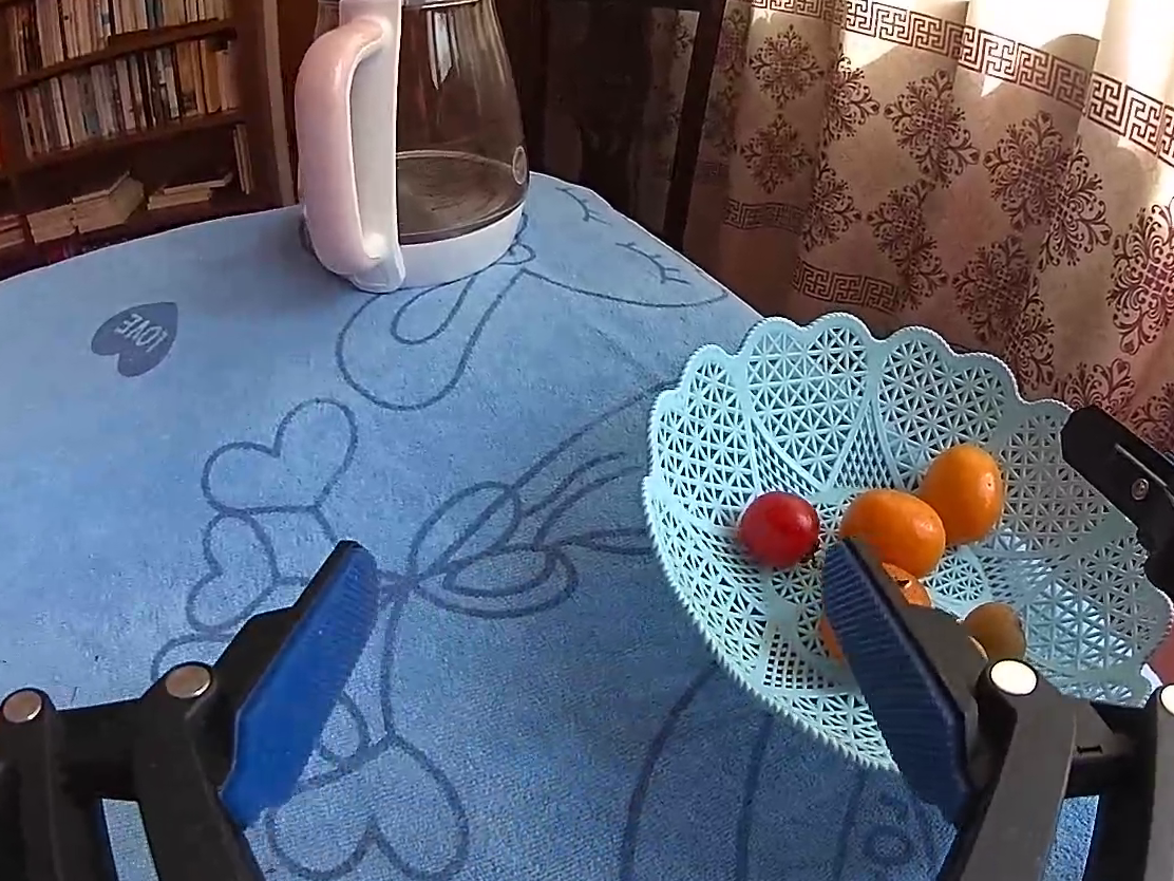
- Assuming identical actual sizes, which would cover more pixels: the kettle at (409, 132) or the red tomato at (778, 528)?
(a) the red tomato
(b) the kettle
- (a) the red tomato
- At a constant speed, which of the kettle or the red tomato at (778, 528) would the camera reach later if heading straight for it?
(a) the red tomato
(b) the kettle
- (b) the kettle
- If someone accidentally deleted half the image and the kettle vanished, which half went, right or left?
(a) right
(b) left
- (b) left
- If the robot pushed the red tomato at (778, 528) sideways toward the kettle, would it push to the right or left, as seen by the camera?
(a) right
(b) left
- (b) left
